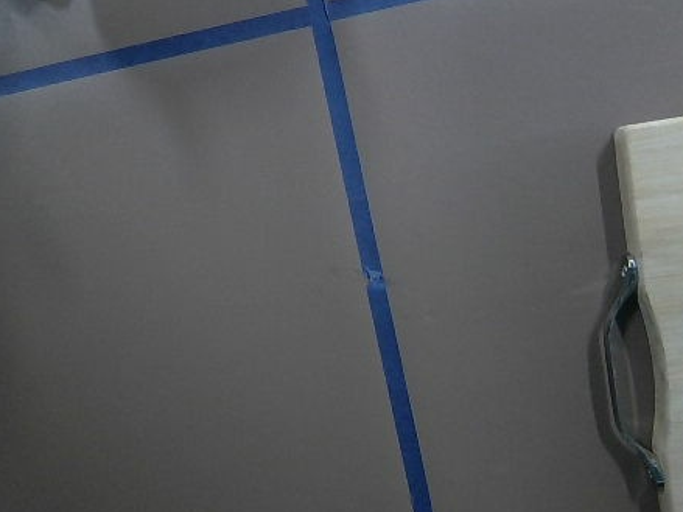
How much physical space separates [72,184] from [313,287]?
135 mm

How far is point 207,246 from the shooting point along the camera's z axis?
374mm

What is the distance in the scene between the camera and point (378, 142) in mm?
362

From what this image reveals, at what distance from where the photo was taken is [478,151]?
14.11 inches

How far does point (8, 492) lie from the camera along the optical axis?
0.39 metres

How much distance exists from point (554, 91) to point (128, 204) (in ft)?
0.73

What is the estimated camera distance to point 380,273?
14.48 inches

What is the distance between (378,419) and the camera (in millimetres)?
375

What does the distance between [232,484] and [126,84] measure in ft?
0.70

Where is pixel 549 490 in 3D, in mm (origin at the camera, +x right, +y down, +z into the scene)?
(107, 121, 371)

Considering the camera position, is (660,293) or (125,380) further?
(125,380)

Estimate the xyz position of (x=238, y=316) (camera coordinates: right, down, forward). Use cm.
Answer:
(-5.3, 3.1, 37.6)

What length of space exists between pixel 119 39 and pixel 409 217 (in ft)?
0.56

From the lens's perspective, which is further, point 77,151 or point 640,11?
point 77,151

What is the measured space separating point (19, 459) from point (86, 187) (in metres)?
0.15

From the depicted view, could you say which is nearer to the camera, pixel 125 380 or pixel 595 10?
pixel 595 10

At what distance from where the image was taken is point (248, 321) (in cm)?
37.5

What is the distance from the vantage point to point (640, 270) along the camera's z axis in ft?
1.13

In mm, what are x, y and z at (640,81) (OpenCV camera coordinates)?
(146, -85, 349)

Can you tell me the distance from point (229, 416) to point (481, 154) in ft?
0.61

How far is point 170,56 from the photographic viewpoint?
14.42 inches
